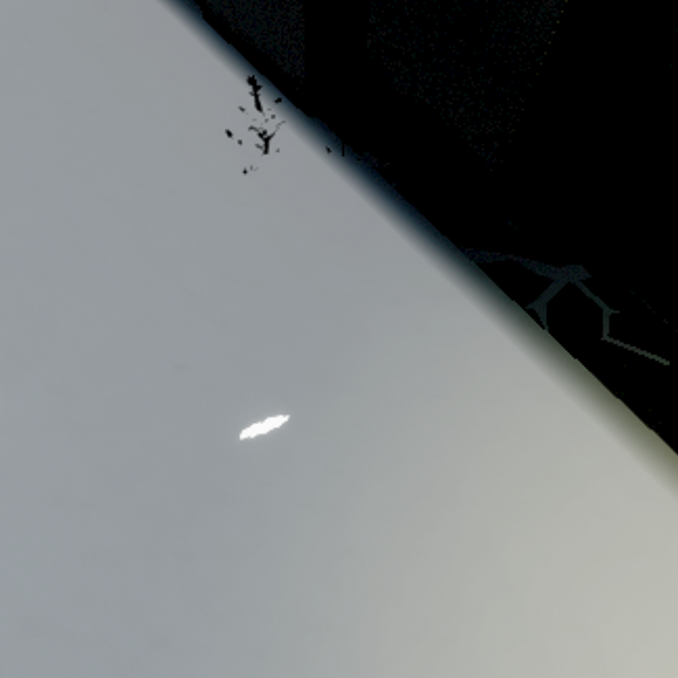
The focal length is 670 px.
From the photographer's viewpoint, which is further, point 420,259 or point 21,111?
point 21,111

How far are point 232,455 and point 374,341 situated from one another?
74 cm

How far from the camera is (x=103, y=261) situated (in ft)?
10.3

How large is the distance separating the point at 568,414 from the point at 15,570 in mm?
2195

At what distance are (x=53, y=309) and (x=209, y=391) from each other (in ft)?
2.53

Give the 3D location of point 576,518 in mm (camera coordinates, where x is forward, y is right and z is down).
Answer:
(2805, 990, 724)

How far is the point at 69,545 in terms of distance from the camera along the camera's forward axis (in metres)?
2.78

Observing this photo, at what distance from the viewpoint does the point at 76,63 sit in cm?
355

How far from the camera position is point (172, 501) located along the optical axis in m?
2.84

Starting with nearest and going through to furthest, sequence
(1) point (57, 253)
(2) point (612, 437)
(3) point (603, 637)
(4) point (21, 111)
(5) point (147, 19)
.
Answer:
(3) point (603, 637) → (2) point (612, 437) → (1) point (57, 253) → (4) point (21, 111) → (5) point (147, 19)

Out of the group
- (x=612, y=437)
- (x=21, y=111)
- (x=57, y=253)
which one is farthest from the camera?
(x=21, y=111)

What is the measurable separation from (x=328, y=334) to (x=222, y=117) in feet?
4.35

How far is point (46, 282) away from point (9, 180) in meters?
0.58

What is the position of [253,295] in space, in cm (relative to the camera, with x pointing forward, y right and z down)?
(311, -37, -22)

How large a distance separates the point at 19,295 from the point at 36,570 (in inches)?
43.2

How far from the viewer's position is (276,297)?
3.12 meters

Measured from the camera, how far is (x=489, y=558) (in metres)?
2.77

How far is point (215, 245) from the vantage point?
320 cm

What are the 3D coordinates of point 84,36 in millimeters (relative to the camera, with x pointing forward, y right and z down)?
(3610, -1361, -1643)

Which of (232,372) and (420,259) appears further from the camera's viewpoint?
(420,259)

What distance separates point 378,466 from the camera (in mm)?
2876

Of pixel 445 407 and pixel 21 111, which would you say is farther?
pixel 21 111

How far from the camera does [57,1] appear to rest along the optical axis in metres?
3.69
